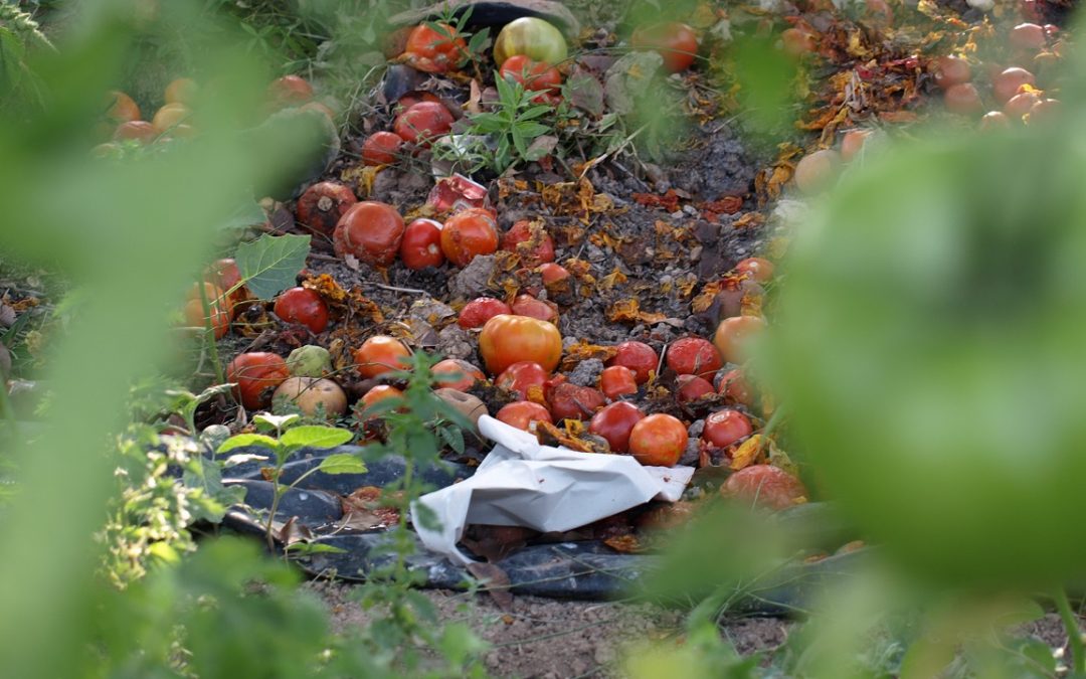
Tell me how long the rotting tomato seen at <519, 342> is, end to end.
0.08 metres
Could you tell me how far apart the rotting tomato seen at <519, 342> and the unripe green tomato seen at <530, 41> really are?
0.61 metres
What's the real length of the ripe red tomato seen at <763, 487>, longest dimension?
0.07 metres
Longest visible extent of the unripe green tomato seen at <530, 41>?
0.09 metres
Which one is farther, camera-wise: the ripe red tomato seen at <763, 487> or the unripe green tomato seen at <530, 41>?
The unripe green tomato
